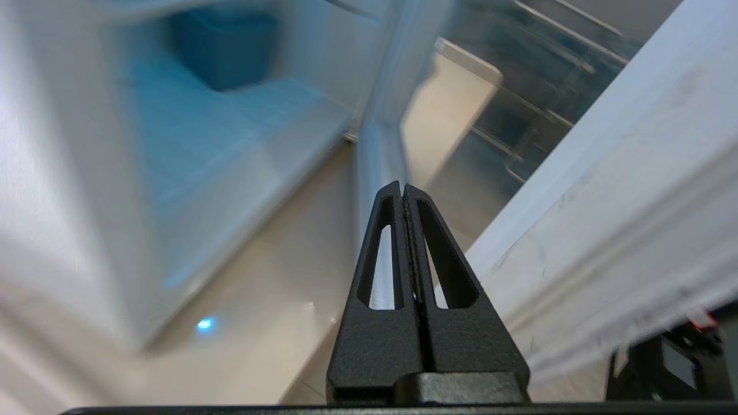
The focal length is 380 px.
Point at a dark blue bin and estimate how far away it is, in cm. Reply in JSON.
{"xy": [227, 49], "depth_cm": 39.0}
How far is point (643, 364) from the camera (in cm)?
45.6
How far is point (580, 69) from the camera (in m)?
1.436
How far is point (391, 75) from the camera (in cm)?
41.7
